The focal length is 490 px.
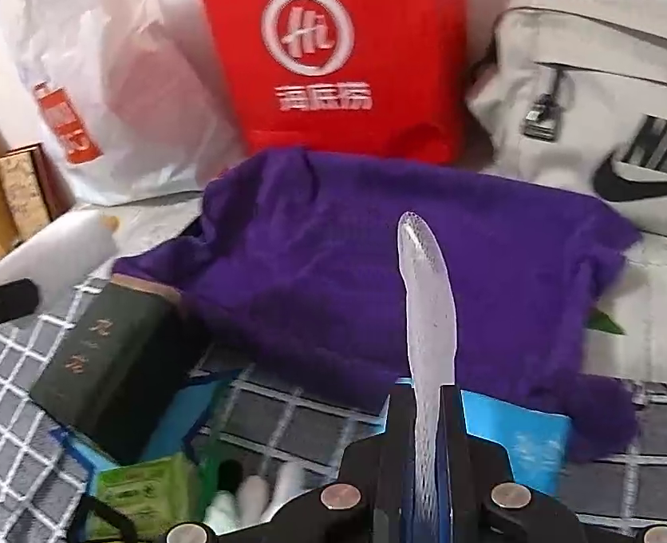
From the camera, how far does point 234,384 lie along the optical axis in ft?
1.097

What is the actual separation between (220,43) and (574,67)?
0.329m

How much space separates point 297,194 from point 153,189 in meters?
0.176

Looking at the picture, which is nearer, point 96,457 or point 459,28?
point 96,457

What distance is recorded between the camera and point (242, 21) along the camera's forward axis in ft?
1.355

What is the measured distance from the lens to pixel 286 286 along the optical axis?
38.6 centimetres

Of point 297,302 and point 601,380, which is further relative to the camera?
point 297,302

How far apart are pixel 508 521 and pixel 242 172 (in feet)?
1.458

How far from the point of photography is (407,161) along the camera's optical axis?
426 mm

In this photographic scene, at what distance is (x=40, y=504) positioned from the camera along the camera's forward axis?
0.950 ft

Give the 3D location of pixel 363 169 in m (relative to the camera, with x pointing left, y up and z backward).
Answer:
(-0.026, 0.093, -0.445)

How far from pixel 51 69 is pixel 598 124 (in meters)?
0.512

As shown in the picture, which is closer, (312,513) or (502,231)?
(312,513)

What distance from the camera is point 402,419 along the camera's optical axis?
0.101 meters

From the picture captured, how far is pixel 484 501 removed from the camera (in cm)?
7.4

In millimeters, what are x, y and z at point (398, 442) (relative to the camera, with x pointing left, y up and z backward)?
(-12, -34, -92)

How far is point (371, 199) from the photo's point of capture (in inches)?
17.50

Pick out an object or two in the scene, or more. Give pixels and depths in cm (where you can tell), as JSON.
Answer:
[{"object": "dark green box", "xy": [104, 362], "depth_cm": 29.5}, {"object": "thin clear plastic packet", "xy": [431, 306]}]
